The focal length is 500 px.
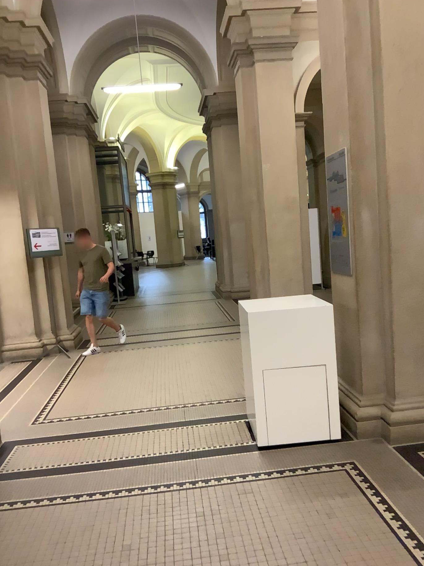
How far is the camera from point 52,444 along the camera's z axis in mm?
3855

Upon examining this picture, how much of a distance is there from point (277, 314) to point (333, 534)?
1.43 metres

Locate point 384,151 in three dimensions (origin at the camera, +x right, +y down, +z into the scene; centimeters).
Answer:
(118, -90, 341)

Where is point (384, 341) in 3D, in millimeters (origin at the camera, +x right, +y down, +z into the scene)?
(1217, 417, 3502)

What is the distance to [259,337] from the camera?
3415 mm

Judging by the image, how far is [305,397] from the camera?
11.5ft

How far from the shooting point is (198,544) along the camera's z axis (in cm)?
248

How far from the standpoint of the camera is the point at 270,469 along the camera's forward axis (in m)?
3.19

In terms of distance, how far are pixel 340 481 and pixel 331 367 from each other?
2.58ft

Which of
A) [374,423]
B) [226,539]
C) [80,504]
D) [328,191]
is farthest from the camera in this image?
[328,191]

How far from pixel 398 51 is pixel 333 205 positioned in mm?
1147

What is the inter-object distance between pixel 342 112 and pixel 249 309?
160 centimetres

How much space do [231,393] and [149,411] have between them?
82 centimetres

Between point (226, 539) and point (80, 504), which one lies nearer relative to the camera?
point (226, 539)

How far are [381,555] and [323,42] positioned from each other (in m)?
3.28

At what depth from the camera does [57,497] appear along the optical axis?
304cm

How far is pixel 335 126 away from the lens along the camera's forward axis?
375cm

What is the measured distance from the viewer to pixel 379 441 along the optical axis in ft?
11.4

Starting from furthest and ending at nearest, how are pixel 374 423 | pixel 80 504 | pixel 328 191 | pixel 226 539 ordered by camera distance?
pixel 328 191 > pixel 374 423 > pixel 80 504 > pixel 226 539

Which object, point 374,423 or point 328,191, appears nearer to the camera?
point 374,423

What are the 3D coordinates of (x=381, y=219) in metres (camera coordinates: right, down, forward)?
(1.18, -0.44, 3.44)

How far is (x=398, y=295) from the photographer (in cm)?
342

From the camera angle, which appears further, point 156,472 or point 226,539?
point 156,472
